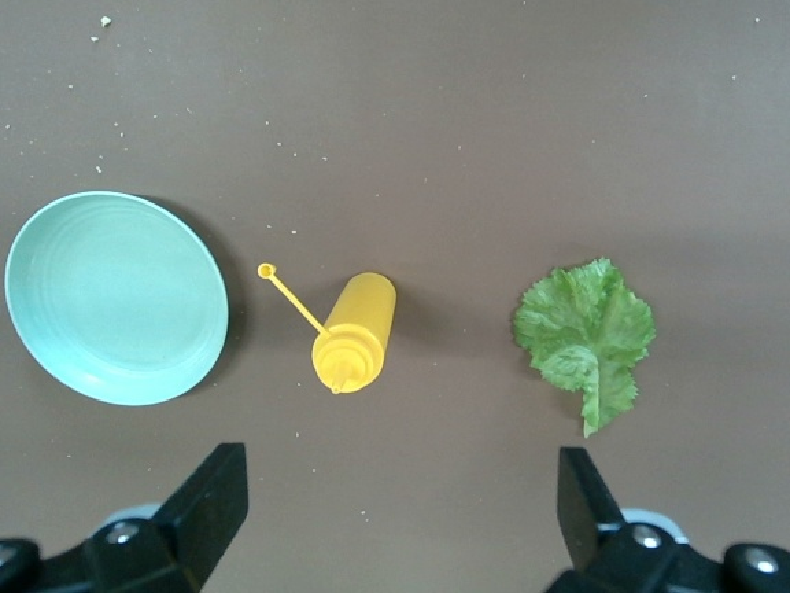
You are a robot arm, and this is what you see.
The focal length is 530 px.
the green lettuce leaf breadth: 10.9 centimeters.
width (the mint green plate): 19.9 centimeters.
